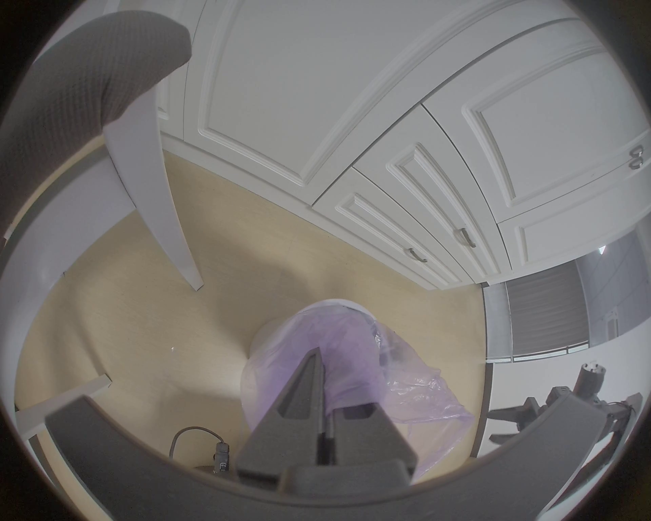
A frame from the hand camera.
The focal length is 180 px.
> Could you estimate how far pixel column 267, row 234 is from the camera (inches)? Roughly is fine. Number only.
19
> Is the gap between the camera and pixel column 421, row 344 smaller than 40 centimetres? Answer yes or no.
No.
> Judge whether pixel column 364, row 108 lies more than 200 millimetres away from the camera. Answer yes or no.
Yes.
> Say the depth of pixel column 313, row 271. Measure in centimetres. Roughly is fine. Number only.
54
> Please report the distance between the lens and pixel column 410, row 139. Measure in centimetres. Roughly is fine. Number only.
26
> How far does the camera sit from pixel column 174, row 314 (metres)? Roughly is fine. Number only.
0.31
